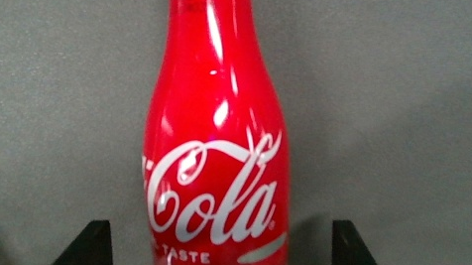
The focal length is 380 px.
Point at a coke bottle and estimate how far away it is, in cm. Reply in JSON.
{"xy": [217, 156], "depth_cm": 10.7}
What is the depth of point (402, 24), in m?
0.157
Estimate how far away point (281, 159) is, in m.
0.116
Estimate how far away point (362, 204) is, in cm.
16.7
